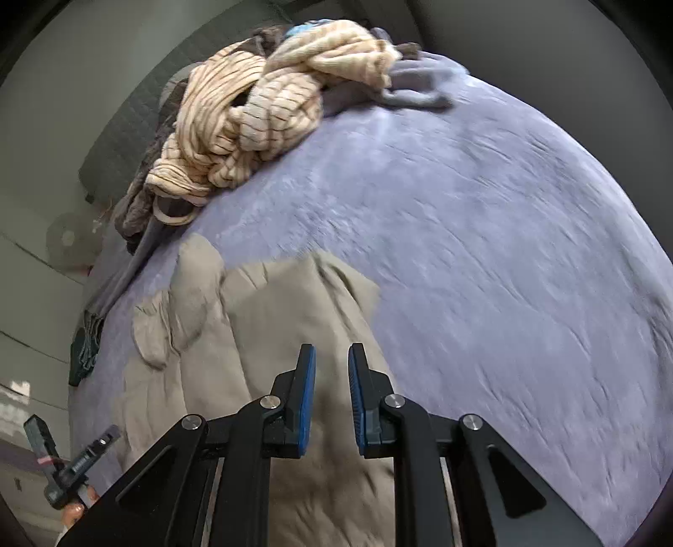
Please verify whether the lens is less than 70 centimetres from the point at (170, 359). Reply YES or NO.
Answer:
YES
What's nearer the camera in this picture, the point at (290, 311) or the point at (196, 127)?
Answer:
point at (290, 311)
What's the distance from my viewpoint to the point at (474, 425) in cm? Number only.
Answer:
6.2
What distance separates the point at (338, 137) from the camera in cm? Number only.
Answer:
33.2
